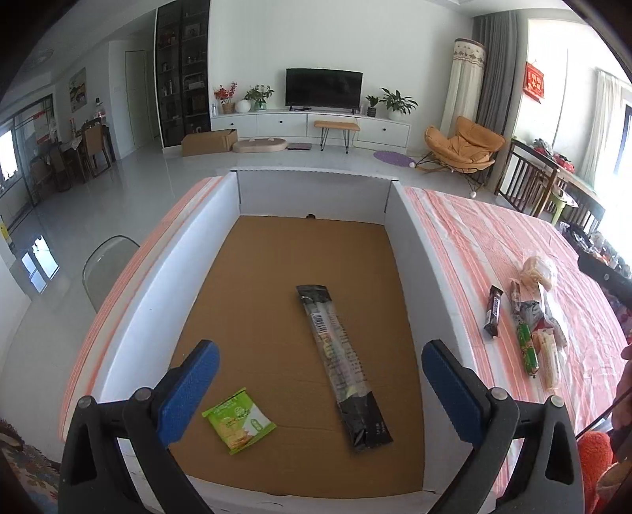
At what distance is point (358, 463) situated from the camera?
0.592ft

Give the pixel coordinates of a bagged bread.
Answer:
(537,269)

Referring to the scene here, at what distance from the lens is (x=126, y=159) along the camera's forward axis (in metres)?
2.565

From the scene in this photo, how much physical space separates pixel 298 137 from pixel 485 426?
2.897 meters

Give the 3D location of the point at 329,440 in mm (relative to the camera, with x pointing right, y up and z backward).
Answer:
(10, -166, -198)

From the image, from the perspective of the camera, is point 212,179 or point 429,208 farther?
point 212,179

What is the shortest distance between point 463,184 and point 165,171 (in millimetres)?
3145

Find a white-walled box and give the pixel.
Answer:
(419,257)

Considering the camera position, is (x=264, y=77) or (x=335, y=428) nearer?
(x=335, y=428)

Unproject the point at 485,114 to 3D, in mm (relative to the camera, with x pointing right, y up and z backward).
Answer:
(1829, 1736, -1791)

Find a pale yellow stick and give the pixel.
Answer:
(549, 362)

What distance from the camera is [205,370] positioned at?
0.093 metres

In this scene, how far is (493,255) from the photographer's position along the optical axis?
43.0 cm

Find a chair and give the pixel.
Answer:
[107,265]

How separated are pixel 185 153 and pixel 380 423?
3.051 meters

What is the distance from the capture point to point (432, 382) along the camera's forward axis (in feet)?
0.304

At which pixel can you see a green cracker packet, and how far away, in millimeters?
[238,420], 201 millimeters

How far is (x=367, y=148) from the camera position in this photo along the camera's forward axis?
8.286 feet

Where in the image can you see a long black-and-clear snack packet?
[342, 364]

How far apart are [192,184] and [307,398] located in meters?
2.108

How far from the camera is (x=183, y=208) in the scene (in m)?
0.481

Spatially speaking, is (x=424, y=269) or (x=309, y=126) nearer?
(x=424, y=269)

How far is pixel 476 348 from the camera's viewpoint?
0.274 meters
